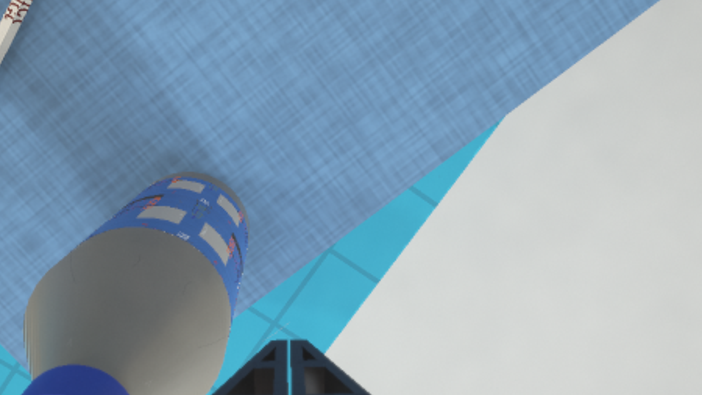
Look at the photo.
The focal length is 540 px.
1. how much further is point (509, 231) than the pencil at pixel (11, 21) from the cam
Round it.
106cm.
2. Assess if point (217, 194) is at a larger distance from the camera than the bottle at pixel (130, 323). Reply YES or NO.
YES.
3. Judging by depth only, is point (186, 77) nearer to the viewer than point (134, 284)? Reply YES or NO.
NO.
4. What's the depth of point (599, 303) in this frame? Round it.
138cm.
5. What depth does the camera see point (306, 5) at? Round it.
28cm.
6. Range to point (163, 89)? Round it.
28cm.
